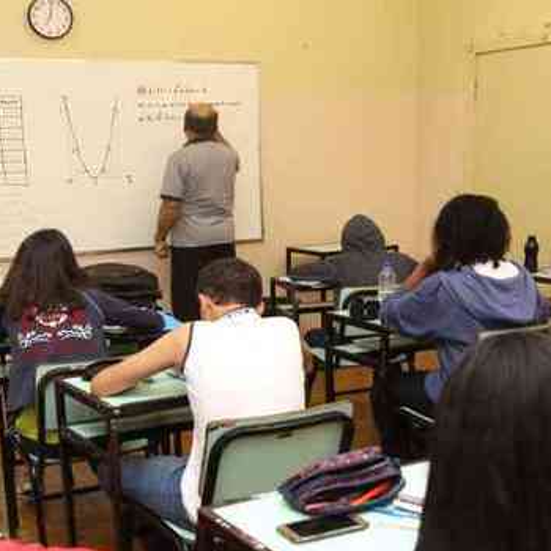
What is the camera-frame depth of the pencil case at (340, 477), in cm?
185.8
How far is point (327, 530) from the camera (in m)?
1.765
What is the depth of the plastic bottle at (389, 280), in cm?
488.5
